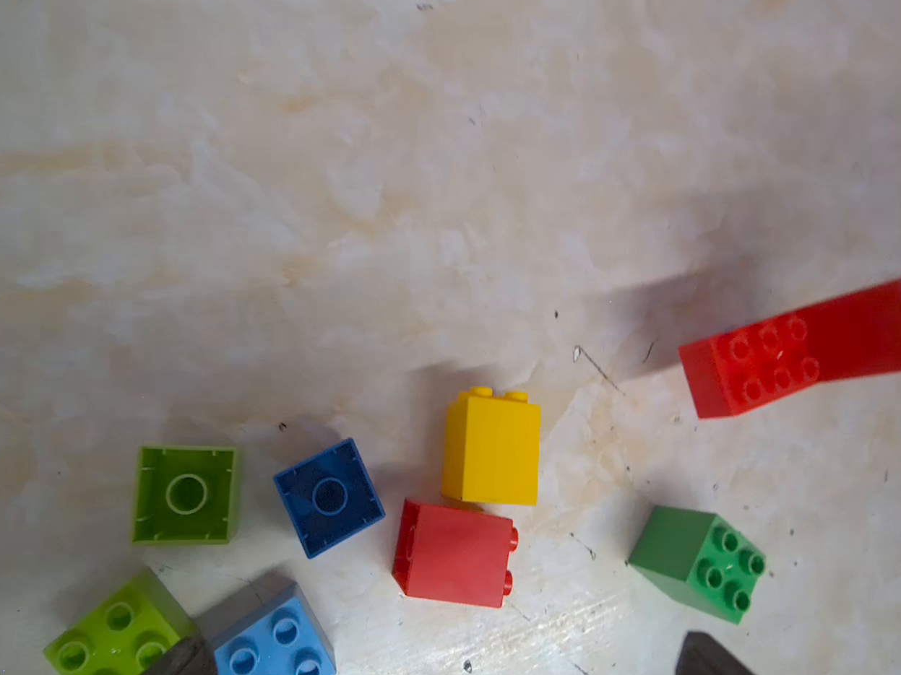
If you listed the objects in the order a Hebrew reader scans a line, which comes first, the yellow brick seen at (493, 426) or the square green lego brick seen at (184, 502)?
the yellow brick

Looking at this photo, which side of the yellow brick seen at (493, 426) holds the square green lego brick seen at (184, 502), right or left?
left

